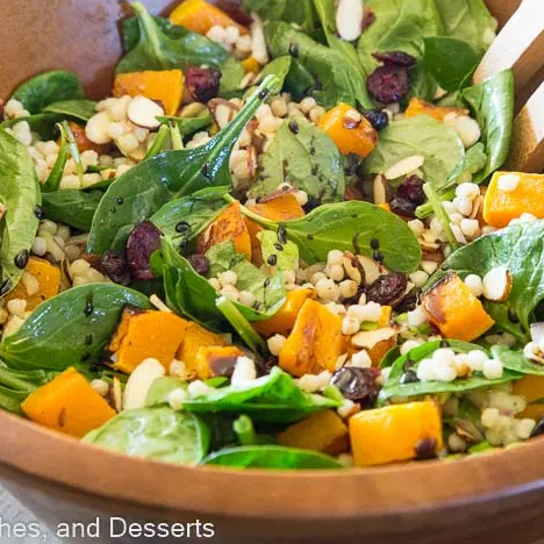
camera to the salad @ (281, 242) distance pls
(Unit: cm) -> Maybe 42.1 cm.
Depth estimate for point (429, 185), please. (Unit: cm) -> It's 43.6 cm away.
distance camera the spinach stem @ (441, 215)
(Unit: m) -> About 0.425 m from the camera.
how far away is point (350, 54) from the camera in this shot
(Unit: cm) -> Depth: 47.9 cm.
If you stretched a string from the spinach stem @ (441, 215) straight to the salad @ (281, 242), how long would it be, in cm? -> I get 4.7 cm.
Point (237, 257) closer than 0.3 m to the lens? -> no
